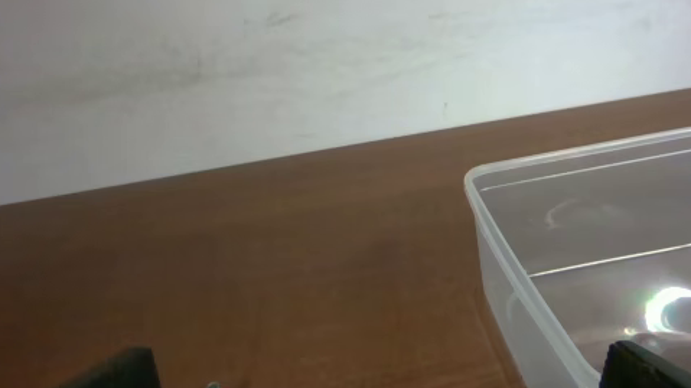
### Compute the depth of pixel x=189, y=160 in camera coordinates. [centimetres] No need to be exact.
64

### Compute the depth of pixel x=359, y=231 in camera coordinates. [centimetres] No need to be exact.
45

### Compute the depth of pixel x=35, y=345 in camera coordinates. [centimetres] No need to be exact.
39

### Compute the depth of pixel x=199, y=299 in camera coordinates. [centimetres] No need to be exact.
40

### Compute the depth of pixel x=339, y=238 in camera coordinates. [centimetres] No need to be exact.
44

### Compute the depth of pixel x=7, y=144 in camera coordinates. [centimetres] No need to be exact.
62

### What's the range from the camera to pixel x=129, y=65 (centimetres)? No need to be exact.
58

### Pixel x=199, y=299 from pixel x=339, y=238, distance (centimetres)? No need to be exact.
13

